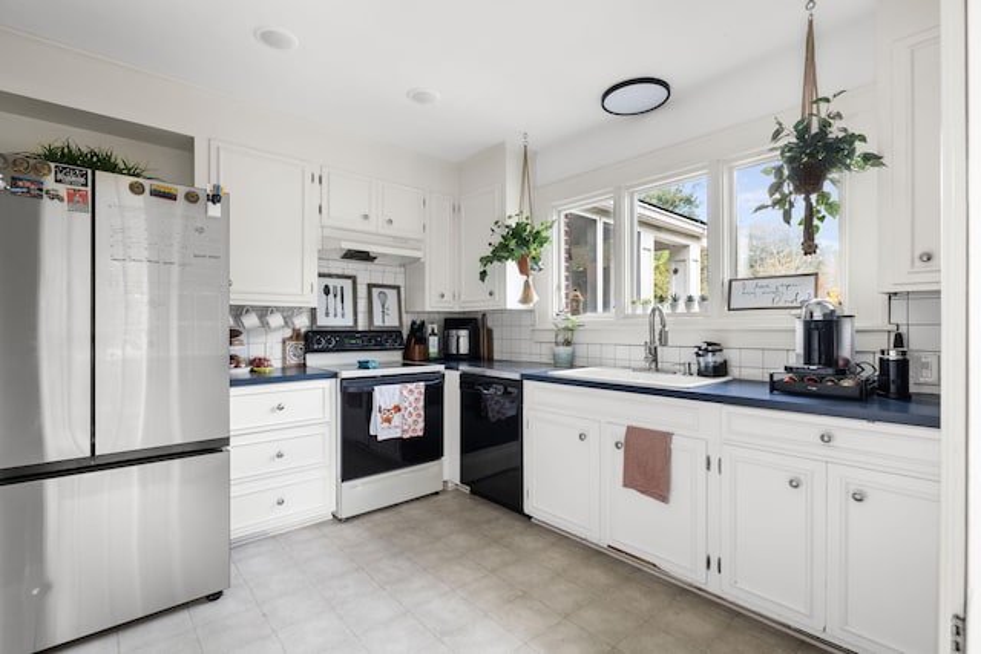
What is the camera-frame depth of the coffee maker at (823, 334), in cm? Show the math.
Edge pixels: (823, 298), (823, 369)
Real size across the line of sight ≈ 29.6 cm
Apparent size = 369 - 298 = 71 px
Focal length ≈ 480 px
Depth = focal length × real size / apparent size = 480 × 29.6 / 71 = 200.1 cm
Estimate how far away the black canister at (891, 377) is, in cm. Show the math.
Edge pixels: (894, 348), (895, 399)
Real size across the line of sight ≈ 19.3 cm
Apparent size = √((895 - 894)² + (399 - 348)²) = 51 px
Depth = focal length × real size / apparent size = 480 × 19.3 / 51 = 181.6 cm
